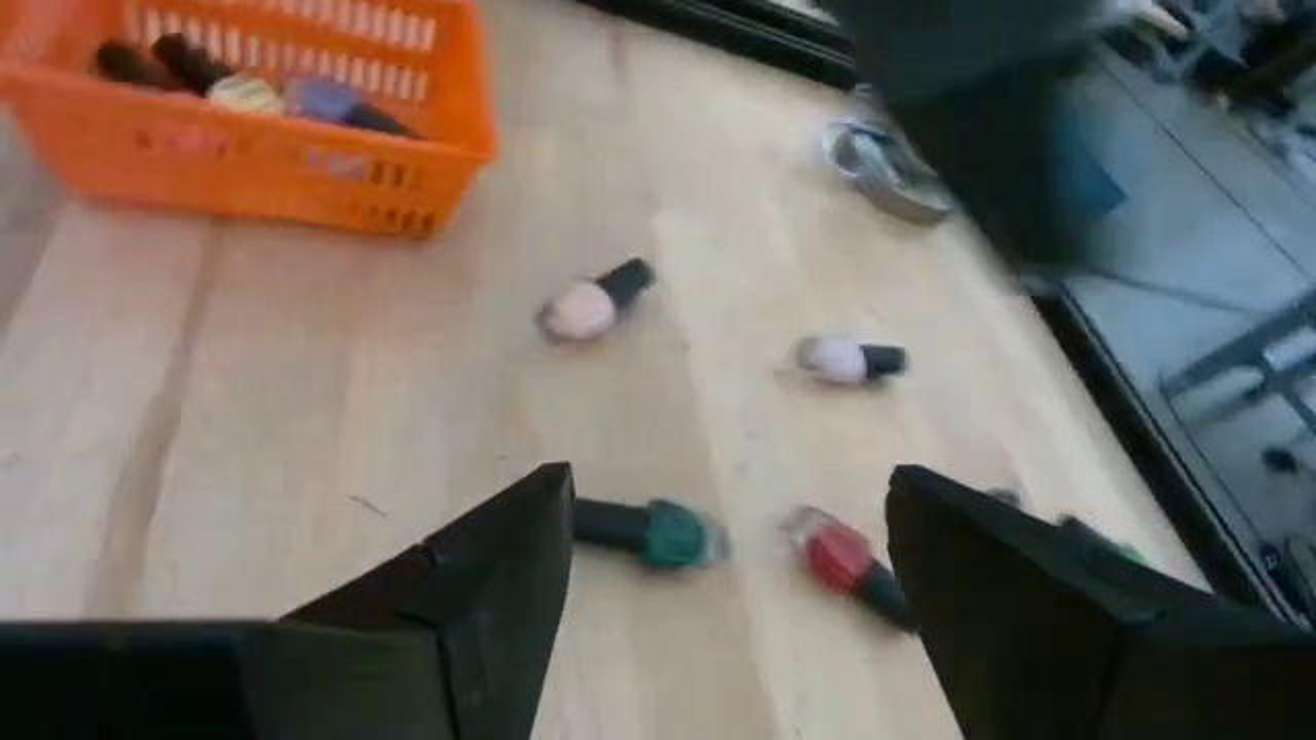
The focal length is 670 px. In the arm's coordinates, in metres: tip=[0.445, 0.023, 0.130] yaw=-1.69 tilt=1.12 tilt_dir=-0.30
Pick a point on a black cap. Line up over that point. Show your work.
Black cap: at (628, 280)
Going straight down, the gripper lands at: (549, 696)
Gap right in the picture: about 0.009 m
Gap up in the picture: about 0.166 m
Picture right, in the arm's axes = (cos(yaw), sin(yaw)) = (cos(-1.69), sin(-1.69)) = (-0.119, -0.993)
Picture up, in the arm's axes = (-sin(yaw), cos(yaw)) = (0.993, -0.119)
Move = gap right * picture right + gap up * picture up = 0.009 * (-0.119, -0.993) + 0.166 * (0.993, -0.119) = (0.164, -0.029) m
New position = tip + move = (0.445, 0.023) + (0.164, -0.029) = (0.609, -0.006) m
Length of the move = sqrt(0.164^2 + (-0.029)^2) = 0.167 m
Lined up before the move (within 0.02 m)? 0.167 >= 0.02, so no
